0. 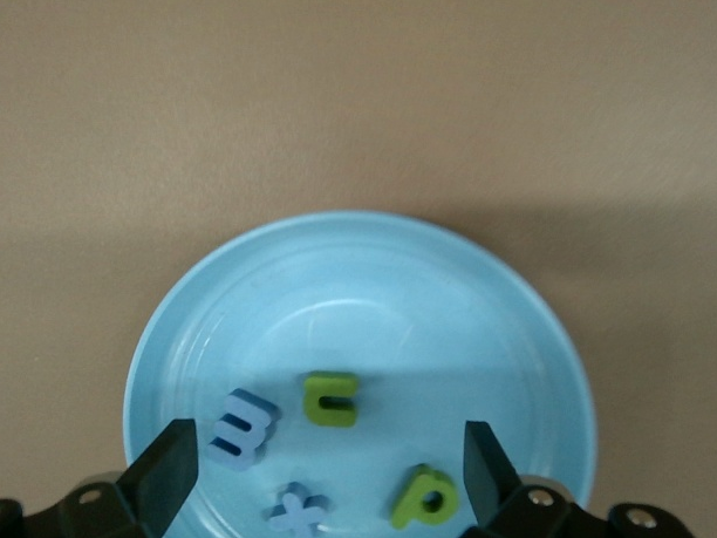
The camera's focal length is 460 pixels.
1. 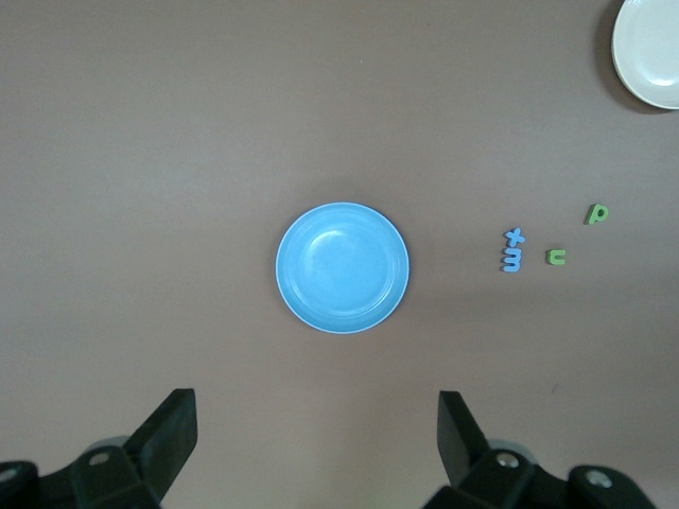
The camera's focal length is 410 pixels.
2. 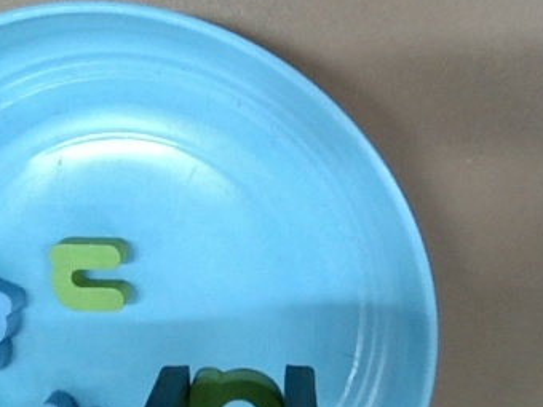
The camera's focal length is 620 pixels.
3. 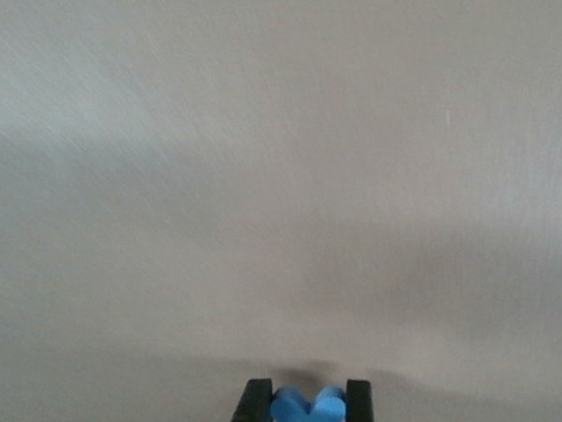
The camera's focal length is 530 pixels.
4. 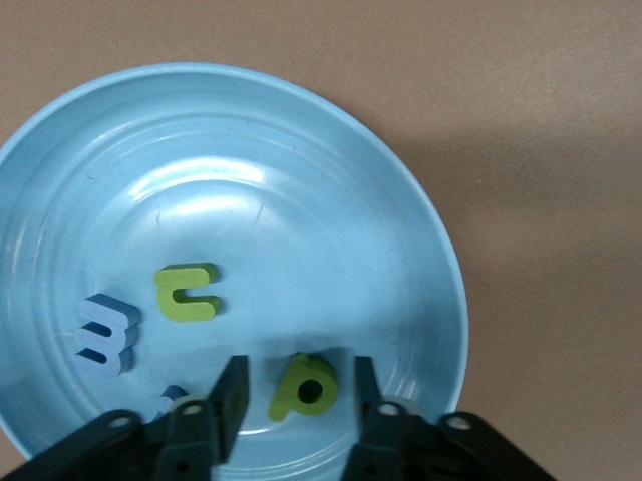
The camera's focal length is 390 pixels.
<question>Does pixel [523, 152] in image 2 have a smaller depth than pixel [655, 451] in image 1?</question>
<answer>Yes</answer>
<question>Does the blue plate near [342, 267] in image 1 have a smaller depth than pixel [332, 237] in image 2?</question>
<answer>No</answer>
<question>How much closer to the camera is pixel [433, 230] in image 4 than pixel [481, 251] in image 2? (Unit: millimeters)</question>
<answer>69</answer>
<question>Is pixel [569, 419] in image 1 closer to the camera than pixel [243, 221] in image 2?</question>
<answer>No</answer>
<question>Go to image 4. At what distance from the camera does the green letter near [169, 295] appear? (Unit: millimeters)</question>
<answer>160</answer>
